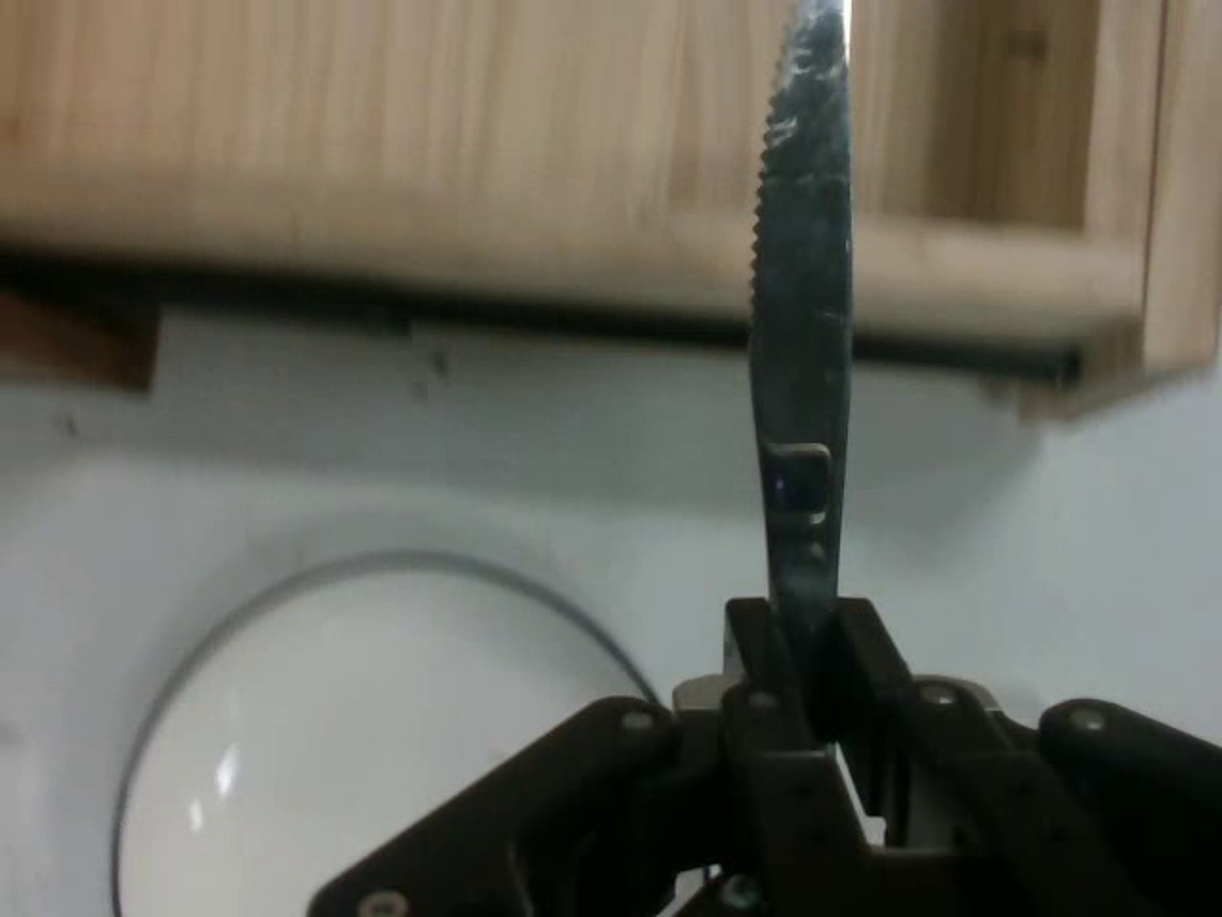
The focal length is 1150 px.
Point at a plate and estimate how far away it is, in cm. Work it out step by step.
Position in the image: (363, 726)
Opposite edges: (115, 855), (549, 590)
Apparent size = √((549 - 115)² + (855 - 590)²) = 509 px
Actual size ≈ 15.1 cm
Distance from the camera = focal length · actual size / apparent size = 1150 · 15.1 / 509 = 34.1 cm
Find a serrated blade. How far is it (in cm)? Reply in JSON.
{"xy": [802, 289], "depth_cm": 16.7}
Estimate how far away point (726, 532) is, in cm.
36.4
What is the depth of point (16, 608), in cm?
37.9
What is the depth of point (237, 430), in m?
0.38
